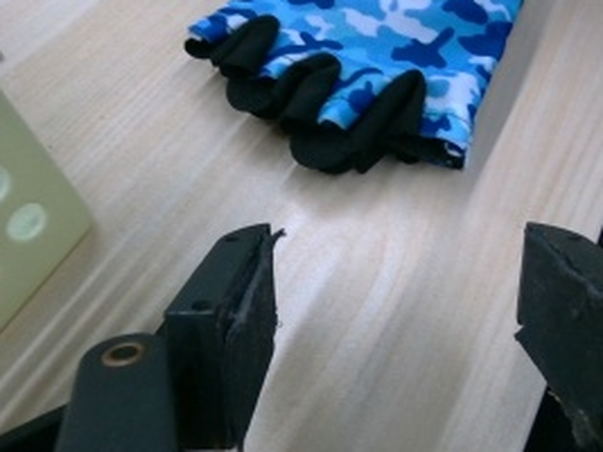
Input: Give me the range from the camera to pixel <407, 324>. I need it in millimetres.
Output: I'd say 124 millimeters.
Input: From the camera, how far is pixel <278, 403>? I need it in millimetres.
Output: Pixel <278, 403> sits about 117 millimeters away.
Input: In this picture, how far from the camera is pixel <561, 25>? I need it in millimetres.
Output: Its depth is about 172 millimeters.
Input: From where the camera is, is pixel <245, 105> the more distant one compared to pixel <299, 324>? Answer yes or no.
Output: Yes.
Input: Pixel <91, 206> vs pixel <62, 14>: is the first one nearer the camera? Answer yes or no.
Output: Yes.
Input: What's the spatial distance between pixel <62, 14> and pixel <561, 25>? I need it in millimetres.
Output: Roughly 183 millimeters in a straight line.
